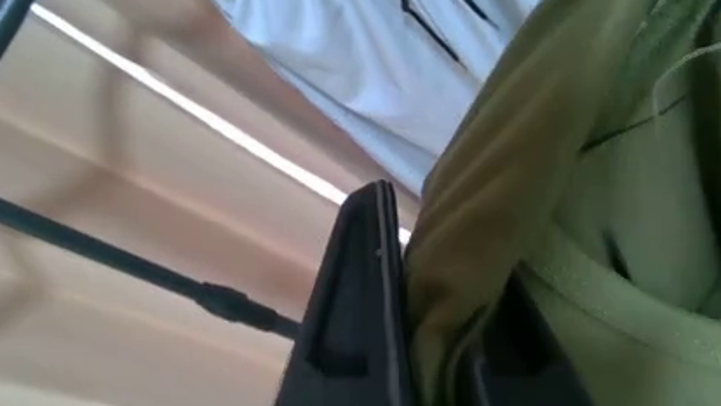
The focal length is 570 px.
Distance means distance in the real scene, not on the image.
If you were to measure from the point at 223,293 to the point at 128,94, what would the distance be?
0.26 meters

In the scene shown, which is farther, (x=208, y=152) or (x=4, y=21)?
(x=208, y=152)

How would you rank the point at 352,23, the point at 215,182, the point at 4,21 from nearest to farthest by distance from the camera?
1. the point at 4,21
2. the point at 352,23
3. the point at 215,182

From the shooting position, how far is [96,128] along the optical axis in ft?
2.27

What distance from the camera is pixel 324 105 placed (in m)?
0.78

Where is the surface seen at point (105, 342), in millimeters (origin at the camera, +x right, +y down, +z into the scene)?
(-349, 191, 779)

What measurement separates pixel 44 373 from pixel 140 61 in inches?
16.07

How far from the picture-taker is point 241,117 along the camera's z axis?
2.429ft

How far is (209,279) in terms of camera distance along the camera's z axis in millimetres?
825

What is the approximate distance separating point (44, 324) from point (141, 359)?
0.14m

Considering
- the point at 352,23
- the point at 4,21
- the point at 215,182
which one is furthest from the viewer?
the point at 215,182

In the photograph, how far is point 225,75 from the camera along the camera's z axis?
717 millimetres

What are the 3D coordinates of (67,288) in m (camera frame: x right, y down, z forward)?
(-0.381, 0.112, 0.744)

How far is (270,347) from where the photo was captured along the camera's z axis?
97.7 centimetres

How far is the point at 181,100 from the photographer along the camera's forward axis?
703 mm

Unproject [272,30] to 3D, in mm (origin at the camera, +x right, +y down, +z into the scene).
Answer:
(-100, -196, 668)

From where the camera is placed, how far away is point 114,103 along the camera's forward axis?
26.73 inches

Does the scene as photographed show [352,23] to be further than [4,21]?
Yes

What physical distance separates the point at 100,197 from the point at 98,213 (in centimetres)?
2.0

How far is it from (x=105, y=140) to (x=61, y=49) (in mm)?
119

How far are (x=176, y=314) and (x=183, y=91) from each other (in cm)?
33.9

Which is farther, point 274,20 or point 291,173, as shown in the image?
point 291,173

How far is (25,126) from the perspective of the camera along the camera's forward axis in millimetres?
664
